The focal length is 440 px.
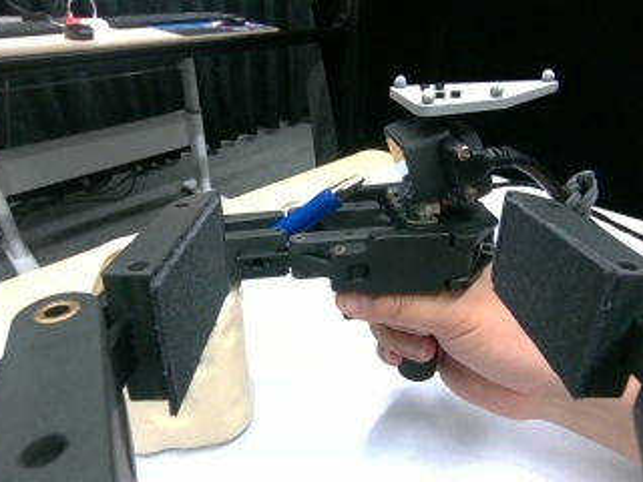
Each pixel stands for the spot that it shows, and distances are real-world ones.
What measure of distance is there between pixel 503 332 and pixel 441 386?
11.8cm

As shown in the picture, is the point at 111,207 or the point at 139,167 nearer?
the point at 111,207

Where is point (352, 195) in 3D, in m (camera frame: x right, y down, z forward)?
(0.018, -0.026, 0.249)

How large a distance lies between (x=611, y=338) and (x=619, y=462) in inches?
9.70

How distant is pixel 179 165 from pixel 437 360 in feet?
7.558

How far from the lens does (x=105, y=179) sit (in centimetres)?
213.6

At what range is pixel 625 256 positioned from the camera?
0.256ft

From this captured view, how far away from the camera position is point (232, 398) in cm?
24.8

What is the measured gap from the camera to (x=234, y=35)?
1252 millimetres

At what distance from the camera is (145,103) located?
207.7 centimetres

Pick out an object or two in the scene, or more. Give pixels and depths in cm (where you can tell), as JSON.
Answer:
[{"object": "pen", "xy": [314, 211], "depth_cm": 23.3}, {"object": "cup", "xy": [199, 392]}]

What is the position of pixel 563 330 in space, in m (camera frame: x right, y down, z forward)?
(0.049, 0.018, 0.087)

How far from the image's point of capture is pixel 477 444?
26.8 centimetres

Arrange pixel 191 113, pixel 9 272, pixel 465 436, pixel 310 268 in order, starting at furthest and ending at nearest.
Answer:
1. pixel 191 113
2. pixel 9 272
3. pixel 465 436
4. pixel 310 268

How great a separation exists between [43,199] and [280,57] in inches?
58.01

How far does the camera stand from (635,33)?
2.455 feet

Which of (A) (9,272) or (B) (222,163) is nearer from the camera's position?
(A) (9,272)

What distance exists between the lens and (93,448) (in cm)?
4.9
